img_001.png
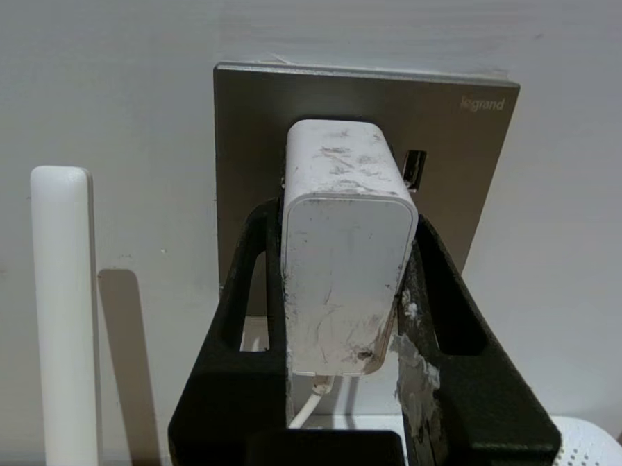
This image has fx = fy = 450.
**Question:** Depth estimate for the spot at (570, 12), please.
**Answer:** Maybe 146 millimetres.

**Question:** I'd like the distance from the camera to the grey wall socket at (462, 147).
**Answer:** It's 149 millimetres away.

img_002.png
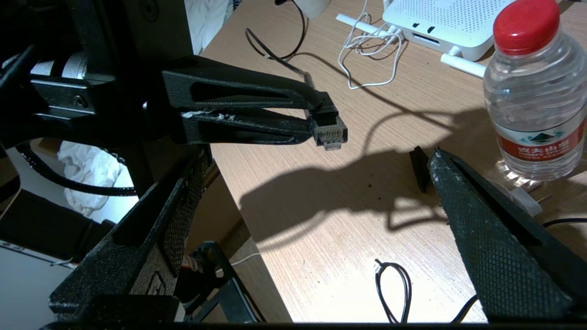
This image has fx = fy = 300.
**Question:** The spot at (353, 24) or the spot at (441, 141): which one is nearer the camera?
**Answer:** The spot at (441, 141) is closer.

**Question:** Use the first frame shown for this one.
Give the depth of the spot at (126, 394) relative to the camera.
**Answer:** It's roughly 203 millimetres from the lens.

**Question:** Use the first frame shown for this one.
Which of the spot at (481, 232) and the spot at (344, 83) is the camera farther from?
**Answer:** The spot at (481, 232), by depth.

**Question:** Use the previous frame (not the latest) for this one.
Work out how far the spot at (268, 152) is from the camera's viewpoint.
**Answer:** That's 142 millimetres.

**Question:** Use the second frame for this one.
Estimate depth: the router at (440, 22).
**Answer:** I'd say 422 millimetres.

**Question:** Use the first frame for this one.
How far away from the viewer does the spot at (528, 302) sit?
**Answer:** Maybe 205 millimetres.

